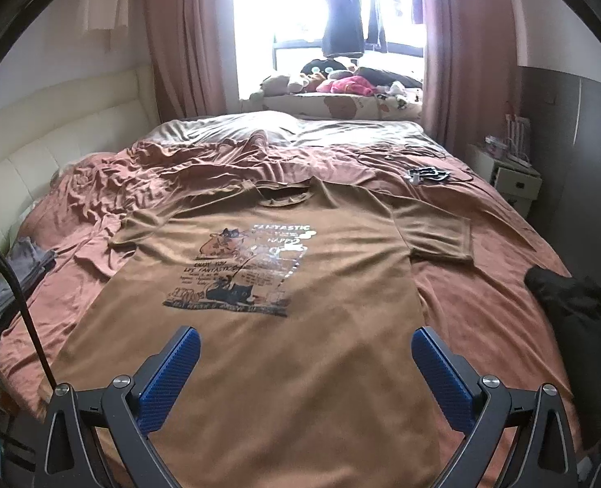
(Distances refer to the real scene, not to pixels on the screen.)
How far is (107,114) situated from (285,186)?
125.5cm

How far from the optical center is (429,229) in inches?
21.56

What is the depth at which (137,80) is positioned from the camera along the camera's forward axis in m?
1.154

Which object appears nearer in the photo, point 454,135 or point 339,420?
point 339,420

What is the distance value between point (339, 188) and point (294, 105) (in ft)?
3.573

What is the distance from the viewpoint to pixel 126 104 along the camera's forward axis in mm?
1130

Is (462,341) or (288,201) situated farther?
(288,201)

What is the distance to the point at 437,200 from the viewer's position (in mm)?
623

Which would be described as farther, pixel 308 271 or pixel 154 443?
pixel 308 271

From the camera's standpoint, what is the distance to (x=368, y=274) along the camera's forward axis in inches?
17.13

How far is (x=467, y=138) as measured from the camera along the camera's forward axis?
1.261m

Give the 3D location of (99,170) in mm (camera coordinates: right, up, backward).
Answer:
(-785, 298, -755)

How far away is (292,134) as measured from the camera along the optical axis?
3.726ft

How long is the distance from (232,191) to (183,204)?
150 millimetres

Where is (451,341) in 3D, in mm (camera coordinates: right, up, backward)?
(227, -145, -320)

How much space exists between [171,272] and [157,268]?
3.9 centimetres

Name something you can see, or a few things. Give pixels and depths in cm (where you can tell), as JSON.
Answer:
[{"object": "brown T-shirt", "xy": [268, 307], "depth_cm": 38.4}, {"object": "white nightstand", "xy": [509, 176]}, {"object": "black garment", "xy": [575, 319]}]

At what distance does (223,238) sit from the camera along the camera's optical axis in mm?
551
